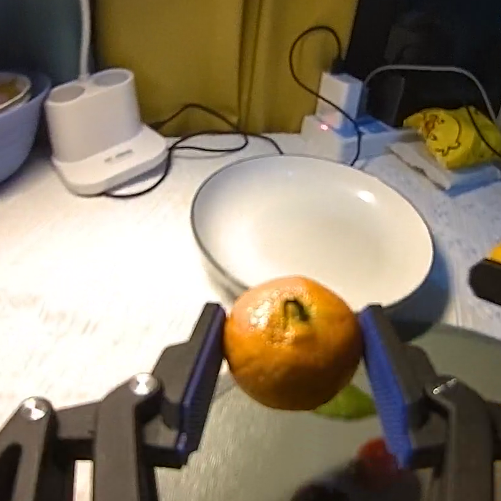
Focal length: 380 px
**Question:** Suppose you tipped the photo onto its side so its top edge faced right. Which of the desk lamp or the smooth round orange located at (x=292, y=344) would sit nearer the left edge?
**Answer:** the smooth round orange

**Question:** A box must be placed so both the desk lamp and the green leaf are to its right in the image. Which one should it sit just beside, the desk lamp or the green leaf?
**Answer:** the desk lamp

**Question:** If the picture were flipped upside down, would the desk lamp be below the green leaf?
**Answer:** yes

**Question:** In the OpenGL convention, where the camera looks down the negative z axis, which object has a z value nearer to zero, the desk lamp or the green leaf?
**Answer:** the green leaf

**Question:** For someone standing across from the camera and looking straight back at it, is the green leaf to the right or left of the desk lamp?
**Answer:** left

